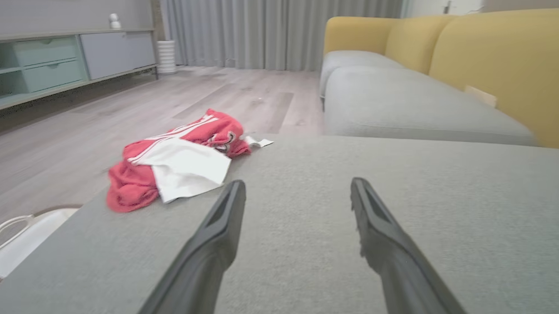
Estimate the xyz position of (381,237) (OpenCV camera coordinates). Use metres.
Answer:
(0.029, 0.023, 0.074)

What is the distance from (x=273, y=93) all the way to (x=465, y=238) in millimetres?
2425

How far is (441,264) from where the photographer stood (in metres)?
0.242

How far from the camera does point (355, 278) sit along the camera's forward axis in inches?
9.26

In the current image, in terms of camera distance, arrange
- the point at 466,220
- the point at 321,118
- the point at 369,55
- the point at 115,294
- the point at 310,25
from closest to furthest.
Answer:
the point at 115,294 → the point at 466,220 → the point at 321,118 → the point at 369,55 → the point at 310,25

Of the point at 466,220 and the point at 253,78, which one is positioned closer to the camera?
the point at 466,220

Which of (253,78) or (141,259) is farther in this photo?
(253,78)

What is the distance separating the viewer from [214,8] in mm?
3715

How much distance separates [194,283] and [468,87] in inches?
55.89

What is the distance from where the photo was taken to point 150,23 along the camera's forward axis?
3.347 metres

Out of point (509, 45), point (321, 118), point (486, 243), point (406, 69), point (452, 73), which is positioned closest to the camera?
point (486, 243)

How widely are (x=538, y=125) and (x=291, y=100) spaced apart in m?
1.760

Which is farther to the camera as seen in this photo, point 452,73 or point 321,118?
point 321,118

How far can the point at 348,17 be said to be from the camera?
2.804 metres

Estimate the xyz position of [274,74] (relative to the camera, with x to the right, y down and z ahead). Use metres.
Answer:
(-0.059, -1.069, 3.528)

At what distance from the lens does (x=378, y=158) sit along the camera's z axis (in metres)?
0.428

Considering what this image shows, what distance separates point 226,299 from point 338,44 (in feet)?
9.907

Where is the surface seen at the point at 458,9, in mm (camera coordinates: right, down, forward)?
(1312, -1091, 1888)

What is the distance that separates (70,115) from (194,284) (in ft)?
7.523

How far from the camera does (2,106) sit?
1.494m

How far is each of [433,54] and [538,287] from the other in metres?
1.698

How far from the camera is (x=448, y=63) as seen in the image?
136.9cm

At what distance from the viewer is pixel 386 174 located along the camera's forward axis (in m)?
0.379
